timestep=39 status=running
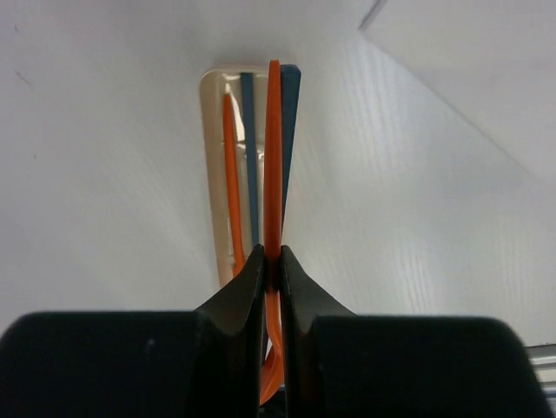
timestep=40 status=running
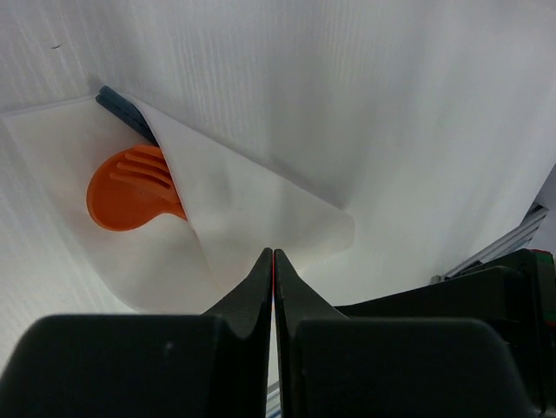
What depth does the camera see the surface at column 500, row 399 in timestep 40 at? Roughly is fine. around 3 cm
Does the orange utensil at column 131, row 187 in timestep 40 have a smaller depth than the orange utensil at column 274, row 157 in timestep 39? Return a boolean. false
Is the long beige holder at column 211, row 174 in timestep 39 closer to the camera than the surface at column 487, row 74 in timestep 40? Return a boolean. true
